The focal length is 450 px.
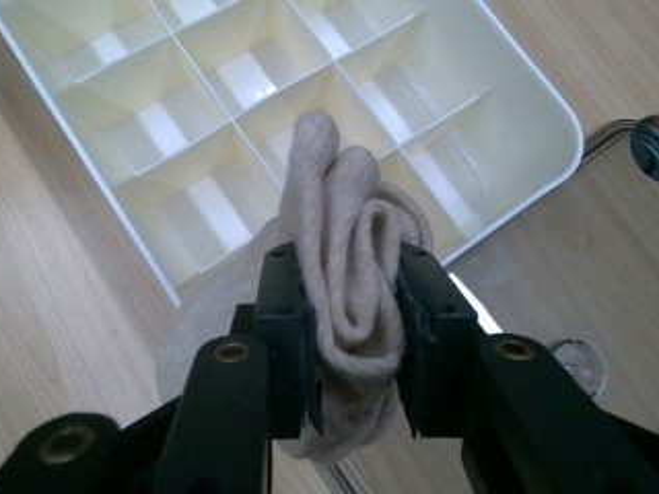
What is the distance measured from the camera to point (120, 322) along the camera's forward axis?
0.803 feet

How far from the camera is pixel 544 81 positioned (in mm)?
216

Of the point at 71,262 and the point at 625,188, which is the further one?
the point at 625,188

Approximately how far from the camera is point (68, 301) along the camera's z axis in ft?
0.797

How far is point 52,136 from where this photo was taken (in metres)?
0.259

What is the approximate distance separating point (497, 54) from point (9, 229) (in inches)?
11.12

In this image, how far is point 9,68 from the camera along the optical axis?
0.263 metres

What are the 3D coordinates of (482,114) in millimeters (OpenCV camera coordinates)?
(87, -76, 260)

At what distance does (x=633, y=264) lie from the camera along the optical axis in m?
0.292

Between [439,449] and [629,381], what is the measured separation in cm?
12.5

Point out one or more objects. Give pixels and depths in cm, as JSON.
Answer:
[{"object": "rolled beige knit sock", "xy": [344, 248], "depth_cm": 8.8}]

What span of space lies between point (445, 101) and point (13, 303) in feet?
0.919

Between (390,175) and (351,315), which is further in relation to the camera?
(390,175)

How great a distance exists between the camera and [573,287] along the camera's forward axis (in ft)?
0.930

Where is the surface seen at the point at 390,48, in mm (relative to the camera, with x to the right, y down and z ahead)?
(36, -120, 270)

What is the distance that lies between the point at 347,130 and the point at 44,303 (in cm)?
20.1

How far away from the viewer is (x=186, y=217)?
0.843 ft

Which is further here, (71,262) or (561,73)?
(561,73)
